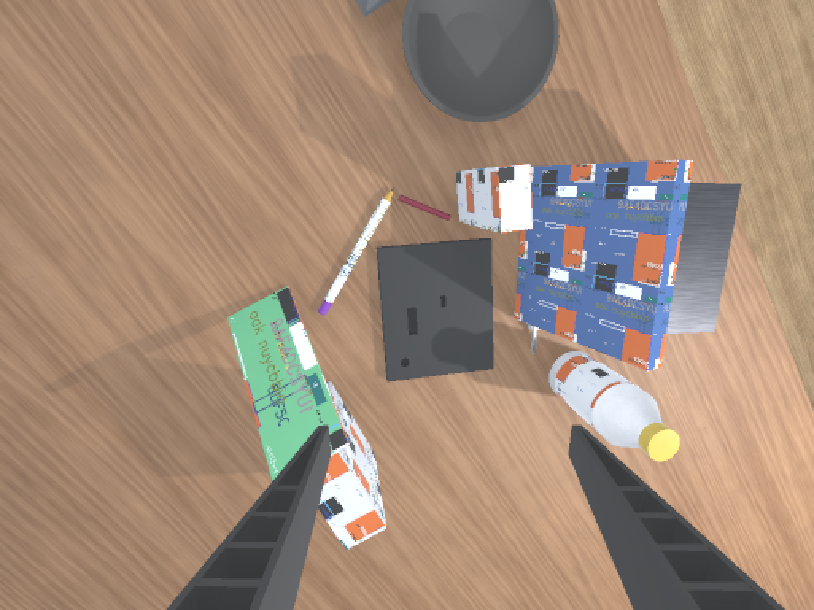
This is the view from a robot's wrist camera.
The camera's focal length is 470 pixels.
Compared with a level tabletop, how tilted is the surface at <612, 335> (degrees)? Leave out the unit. 73
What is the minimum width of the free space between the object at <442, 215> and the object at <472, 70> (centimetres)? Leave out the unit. 8.5
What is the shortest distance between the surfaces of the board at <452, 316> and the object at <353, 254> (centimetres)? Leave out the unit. 1.0
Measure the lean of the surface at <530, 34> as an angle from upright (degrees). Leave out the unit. 53
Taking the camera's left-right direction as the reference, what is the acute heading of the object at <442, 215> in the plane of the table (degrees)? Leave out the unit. 22
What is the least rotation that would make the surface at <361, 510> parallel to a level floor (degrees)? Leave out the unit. 1
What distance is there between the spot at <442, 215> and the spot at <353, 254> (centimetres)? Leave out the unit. 9.8
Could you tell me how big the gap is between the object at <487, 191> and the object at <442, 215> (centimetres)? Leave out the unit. 0.9
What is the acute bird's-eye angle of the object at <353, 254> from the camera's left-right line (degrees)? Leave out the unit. 59
